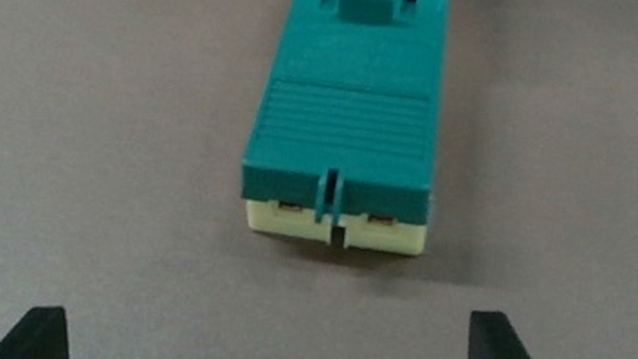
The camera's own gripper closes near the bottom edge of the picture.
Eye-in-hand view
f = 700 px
The switch located at <352, 89> lies to the gripper's right.
Moving straight along its axis, the tool tip reaches the level of the switch located at <352, 89> after 1.2 centimetres.
